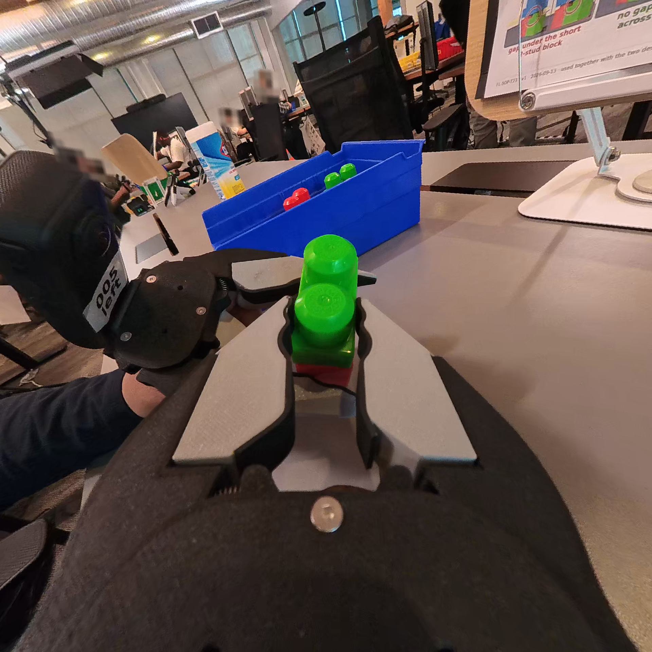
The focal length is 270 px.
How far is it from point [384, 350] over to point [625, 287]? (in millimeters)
248 mm
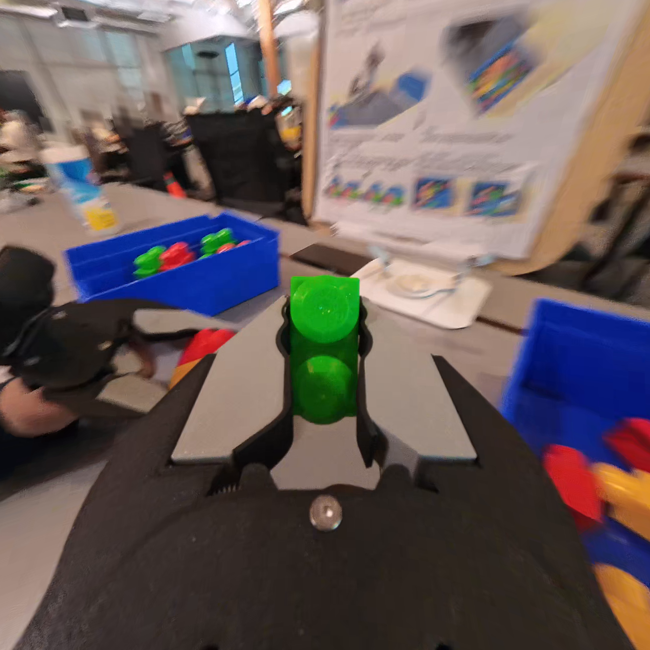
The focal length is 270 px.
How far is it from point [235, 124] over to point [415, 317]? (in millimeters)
1202 mm
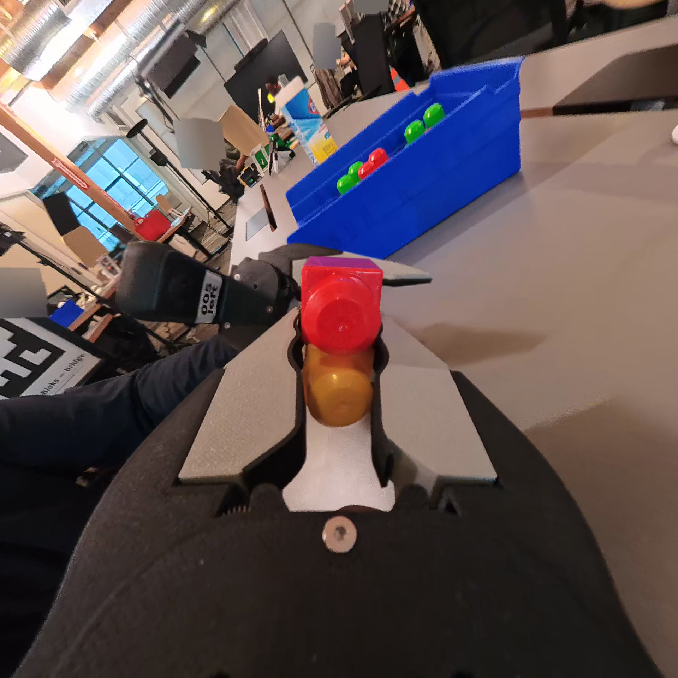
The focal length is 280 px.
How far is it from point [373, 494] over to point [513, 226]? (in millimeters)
282 mm
